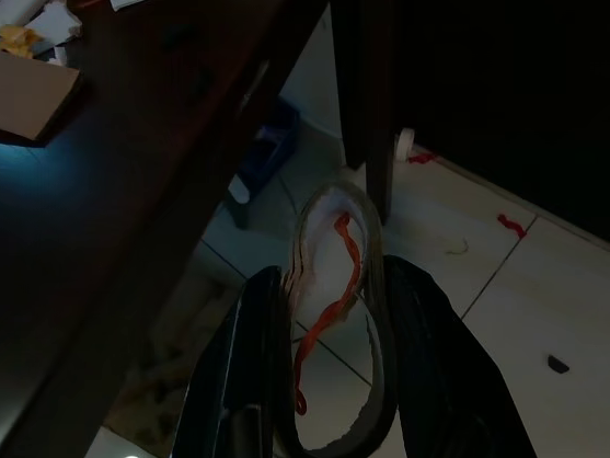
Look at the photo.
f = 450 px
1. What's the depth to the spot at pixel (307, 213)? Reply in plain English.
Roughly 119 millimetres.
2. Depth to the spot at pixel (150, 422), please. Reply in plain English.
Maybe 858 millimetres.
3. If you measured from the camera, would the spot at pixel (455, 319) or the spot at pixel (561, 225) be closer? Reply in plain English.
The spot at pixel (455, 319), I think.
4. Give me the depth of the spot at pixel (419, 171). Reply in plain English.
The camera is 1082 millimetres from the spot at pixel (419, 171).
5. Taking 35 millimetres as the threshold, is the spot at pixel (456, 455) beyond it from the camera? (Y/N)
Y
